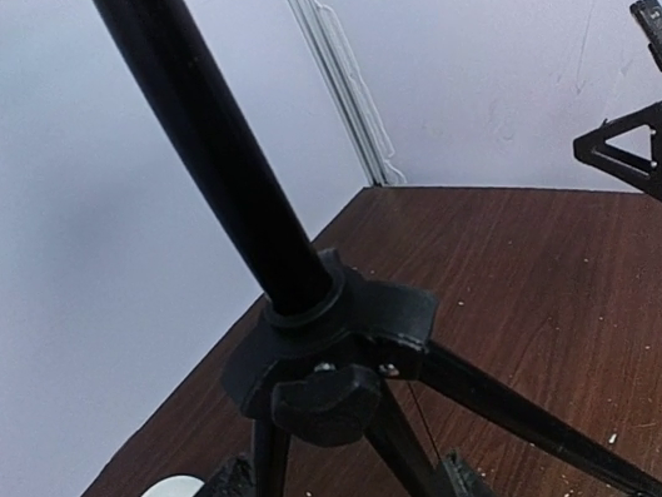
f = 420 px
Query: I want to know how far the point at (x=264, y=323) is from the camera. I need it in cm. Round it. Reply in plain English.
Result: Approximately 12 centimeters.
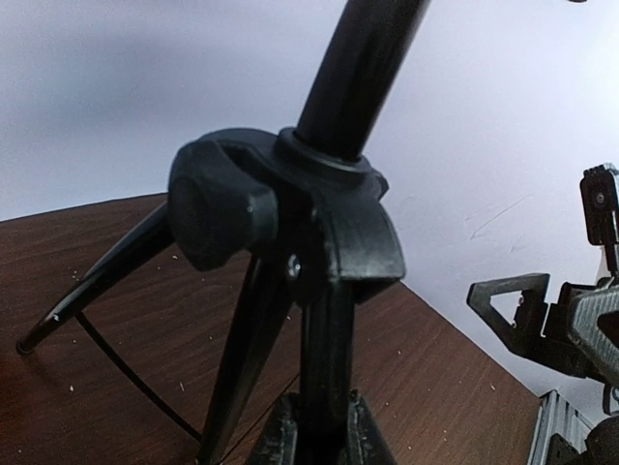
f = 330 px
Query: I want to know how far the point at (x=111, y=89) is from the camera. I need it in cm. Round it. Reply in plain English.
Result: Approximately 35 centimeters.
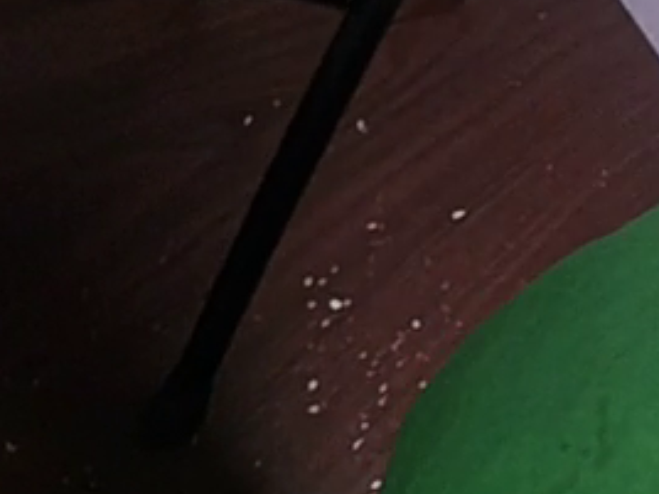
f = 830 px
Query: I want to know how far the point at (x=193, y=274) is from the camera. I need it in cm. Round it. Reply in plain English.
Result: Approximately 32 centimeters.
